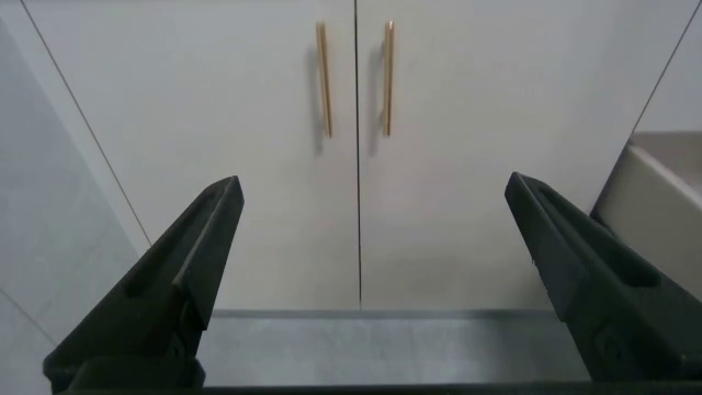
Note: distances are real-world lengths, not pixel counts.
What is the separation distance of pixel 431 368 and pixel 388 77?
0.642m

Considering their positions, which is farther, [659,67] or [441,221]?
[441,221]

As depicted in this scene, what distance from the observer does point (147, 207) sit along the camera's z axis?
0.601 metres

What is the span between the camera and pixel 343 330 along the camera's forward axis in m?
0.860

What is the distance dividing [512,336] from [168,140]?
0.823 m

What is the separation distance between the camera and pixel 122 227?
2.074 feet

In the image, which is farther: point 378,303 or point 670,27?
point 378,303

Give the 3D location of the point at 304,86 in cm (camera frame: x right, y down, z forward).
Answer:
(-6.0, -14.9, 45.7)

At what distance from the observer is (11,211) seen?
432 millimetres

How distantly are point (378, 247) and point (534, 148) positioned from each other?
0.990ft

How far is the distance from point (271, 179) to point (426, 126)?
0.247 m

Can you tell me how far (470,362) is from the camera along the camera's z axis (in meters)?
0.783

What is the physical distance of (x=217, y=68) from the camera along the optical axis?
1.463 ft

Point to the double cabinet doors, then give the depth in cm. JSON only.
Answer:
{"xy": [355, 132], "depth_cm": 49.8}

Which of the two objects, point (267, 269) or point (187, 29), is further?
point (267, 269)

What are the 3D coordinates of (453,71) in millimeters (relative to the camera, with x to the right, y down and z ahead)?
(127, -161, 440)

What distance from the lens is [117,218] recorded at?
0.619 meters

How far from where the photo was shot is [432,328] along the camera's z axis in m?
0.853
